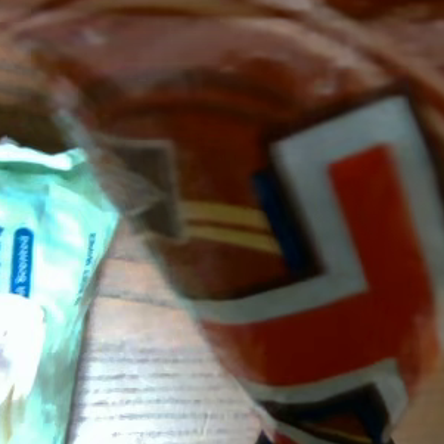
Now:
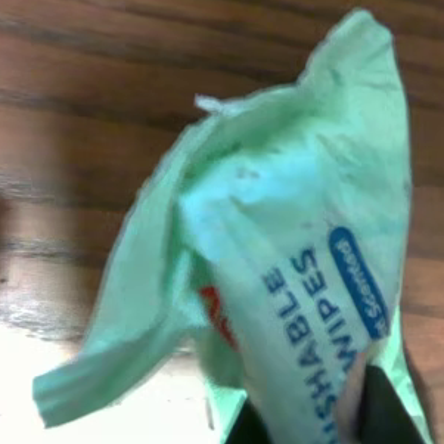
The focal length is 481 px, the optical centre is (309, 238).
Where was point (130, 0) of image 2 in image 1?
out of view
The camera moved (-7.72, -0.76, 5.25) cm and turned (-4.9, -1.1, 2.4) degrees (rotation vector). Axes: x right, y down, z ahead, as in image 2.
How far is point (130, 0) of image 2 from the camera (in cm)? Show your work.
Match in image 1: out of view, so can't triangulate
Estimated depth: about 8.8 cm
